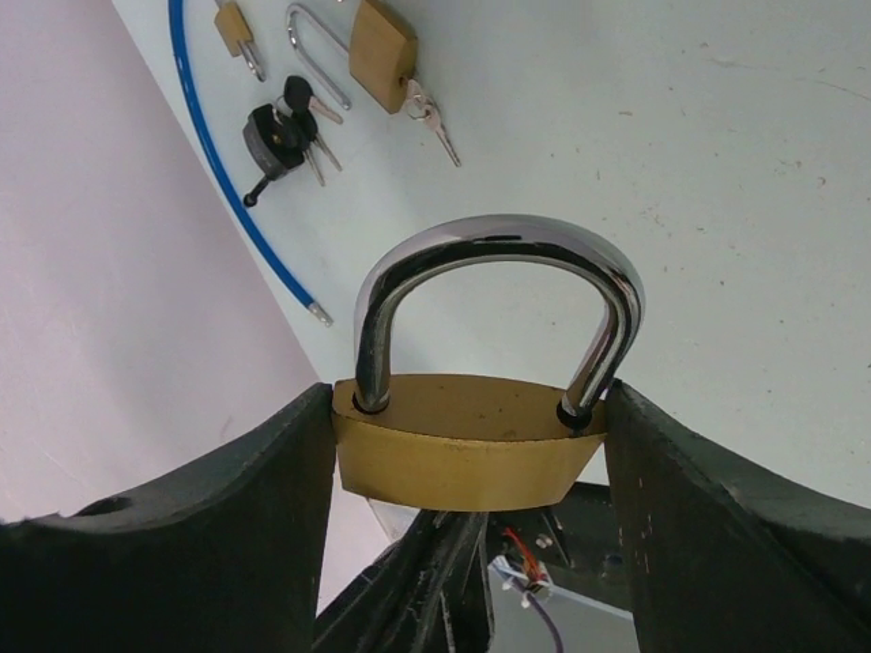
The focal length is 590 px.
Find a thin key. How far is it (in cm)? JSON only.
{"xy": [433, 119], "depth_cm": 38.2}
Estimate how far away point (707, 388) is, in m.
0.336
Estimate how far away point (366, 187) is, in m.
0.474
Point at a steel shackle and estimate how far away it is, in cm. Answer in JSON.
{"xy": [485, 238], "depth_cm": 10.8}
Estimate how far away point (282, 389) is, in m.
0.785
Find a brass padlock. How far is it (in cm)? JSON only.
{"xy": [481, 442], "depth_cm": 13.4}
